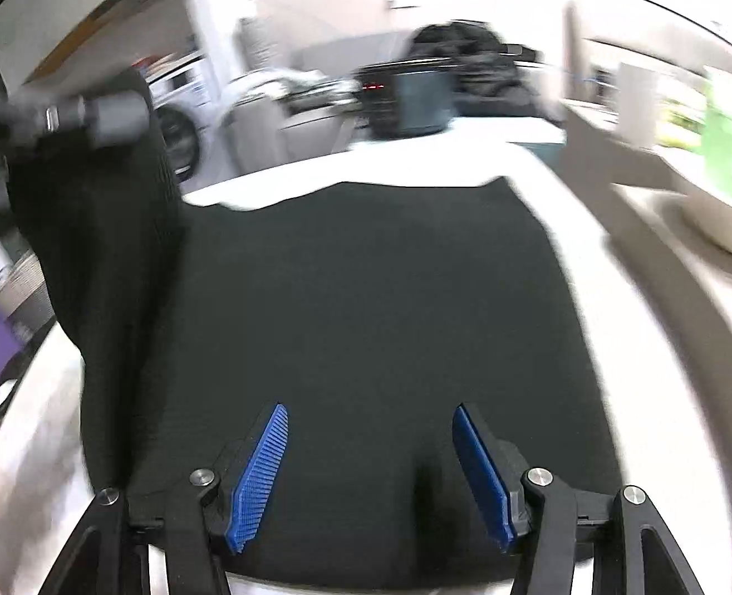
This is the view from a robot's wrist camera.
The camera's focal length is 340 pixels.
### Checking: how far is the surface at (519, 328) from my camera right now? Roughly is fine.
21 cm

### How far is the surface at (609, 259) from me, looking through this camera? Roughly is fine.
25 cm

### Depth estimate for the surface at (473, 223), please. Roughly is fine.
31 cm

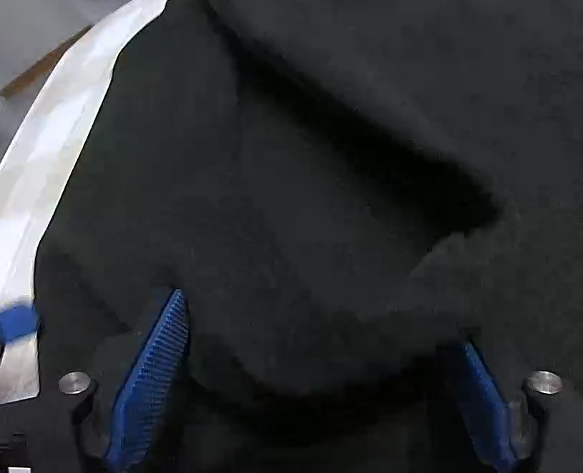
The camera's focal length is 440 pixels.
### Checking: how far is the surface at (3, 323) from my camera right now? Roughly is fine.
16 cm

### How far is the surface at (536, 397) from me, looking through this camera? Roughly is fine.
7 cm

### Depth estimate for the surface at (546, 209), please. Roughly is fine.
15 cm

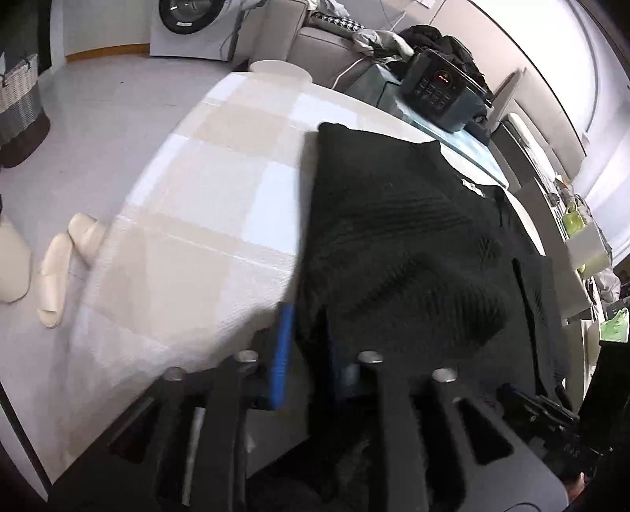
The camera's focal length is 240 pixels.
### Checking: how far is the surface at (132, 381) from my camera right now? Roughly is fine.
9 cm

### How far is the surface at (246, 219) from me, looking through this camera? Roughly is fine.
16 cm

### Depth estimate for the surface at (244, 261), please. Roughly is fine.
14 cm

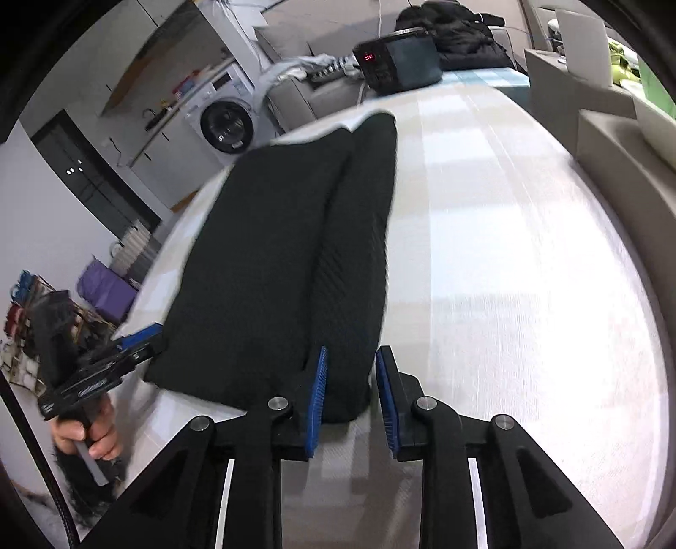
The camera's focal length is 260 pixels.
### Checking: how far is the surface at (443, 270) from my camera right now? Roughly is fine.
17 cm

### How far is the surface at (450, 150) from me, looking through this camera? Roughly is fine.
24 cm

### Depth estimate for the surface at (412, 340), please. Roughly is fine.
15 cm

